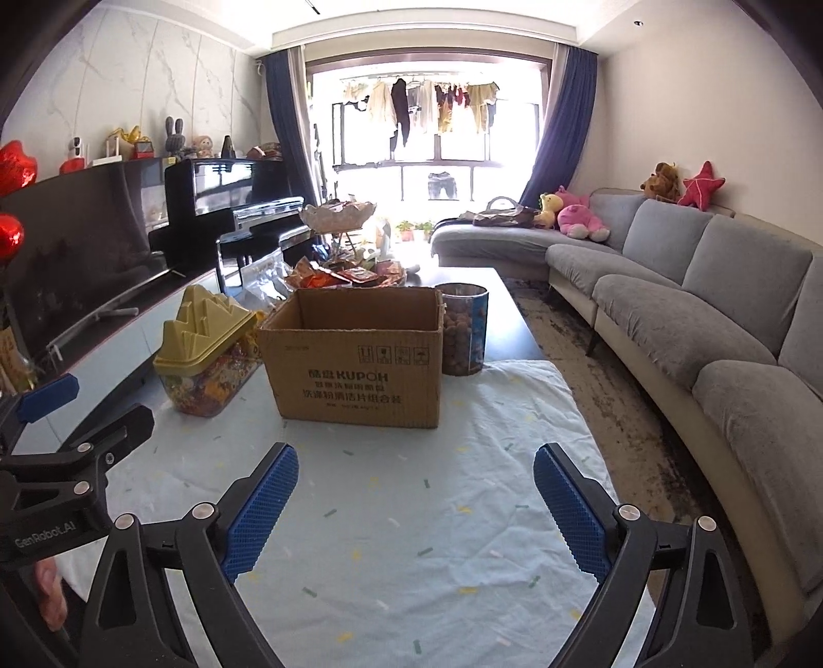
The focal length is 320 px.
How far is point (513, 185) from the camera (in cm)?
353.8
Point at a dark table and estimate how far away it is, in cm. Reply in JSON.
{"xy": [506, 314], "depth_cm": 77.8}
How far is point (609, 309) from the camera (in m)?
1.058
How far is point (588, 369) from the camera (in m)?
1.256
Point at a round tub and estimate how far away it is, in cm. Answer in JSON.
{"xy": [465, 329], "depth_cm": 49.6}
